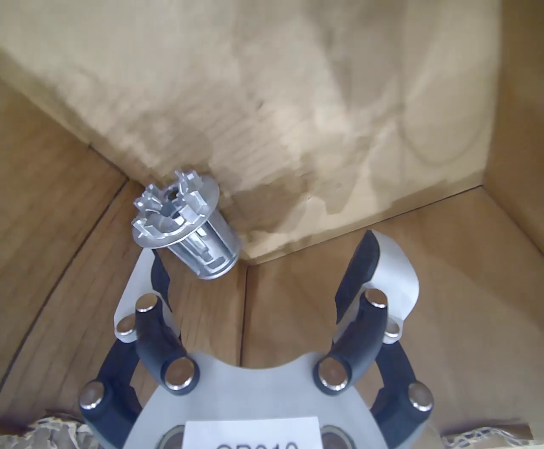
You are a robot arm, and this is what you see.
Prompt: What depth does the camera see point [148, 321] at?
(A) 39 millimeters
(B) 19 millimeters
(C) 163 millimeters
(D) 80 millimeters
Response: D

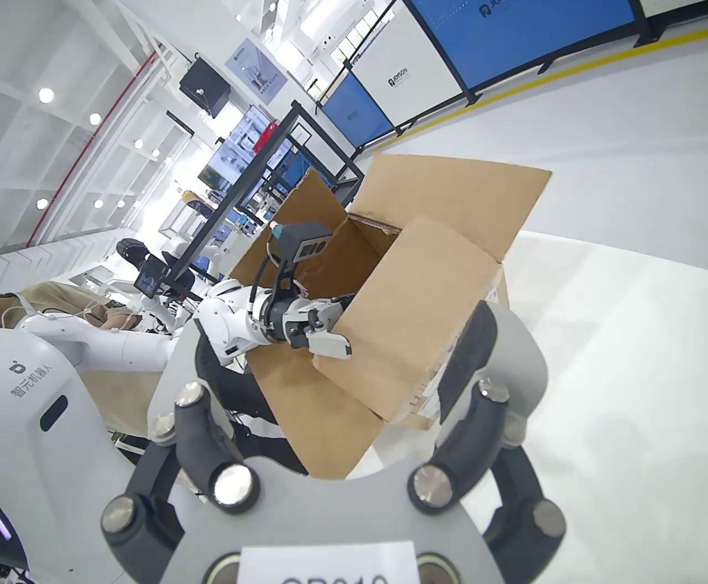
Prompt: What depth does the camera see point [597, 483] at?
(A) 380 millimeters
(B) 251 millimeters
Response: B

